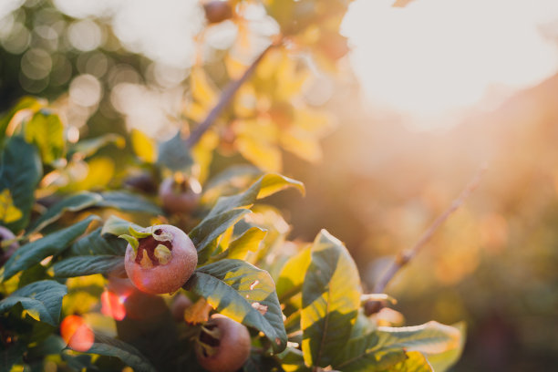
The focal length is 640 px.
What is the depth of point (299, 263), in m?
0.399
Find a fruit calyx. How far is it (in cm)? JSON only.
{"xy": [149, 246], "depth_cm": 32.1}
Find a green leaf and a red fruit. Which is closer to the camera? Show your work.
Green leaf: pixel (328, 301), depth ≈ 36.2 cm
Red fruit: pixel (161, 260), depth ≈ 31.4 cm
Compare the depths: 31.4 < 36.2
Closer: red fruit
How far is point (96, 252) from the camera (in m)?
0.351
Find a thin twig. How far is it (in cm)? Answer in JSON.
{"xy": [427, 233], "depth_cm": 39.8}
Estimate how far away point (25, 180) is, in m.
0.438
